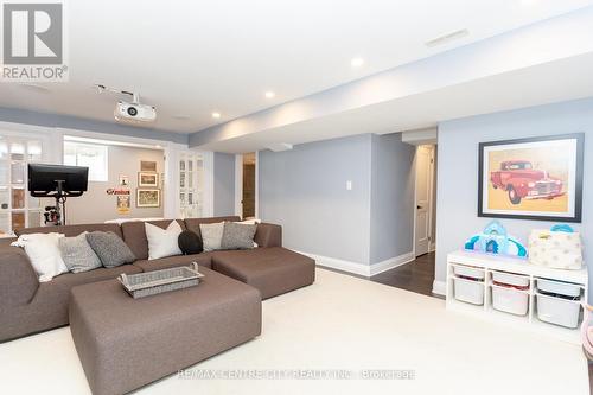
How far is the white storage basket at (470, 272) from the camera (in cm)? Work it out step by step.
Edges: (452, 270), (484, 275)
True size ≈ 32.5 cm
Size in the image = sqrt((484 - 452)^2 + (275 - 270)^2) = 32 px
Focal length ≈ 290 px
Depth = focal length * true size / size in the image = 290 * 32.5 / 32 = 294.5 cm
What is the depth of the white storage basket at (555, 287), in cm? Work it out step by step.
Edges: (535, 284), (581, 292)
True size ≈ 39.0 cm
Size in the image = sqrt((581 - 535)^2 + (292 - 284)^2) = 47 px
Depth = focal length * true size / size in the image = 290 * 39.0 / 47 = 240.6 cm
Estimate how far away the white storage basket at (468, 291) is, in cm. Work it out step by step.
Edges: (452, 291), (484, 291)
True size ≈ 31.6 cm
Size in the image = 484 - 452 = 32 px
Depth = focal length * true size / size in the image = 290 * 31.6 / 32 = 286.4 cm
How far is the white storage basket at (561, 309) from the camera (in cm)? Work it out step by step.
Edges: (536, 307), (580, 316)
True size ≈ 37.7 cm
Size in the image = sqrt((580 - 536)^2 + (316 - 307)^2) = 45 px
Depth = focal length * true size / size in the image = 290 * 37.7 / 45 = 243.0 cm
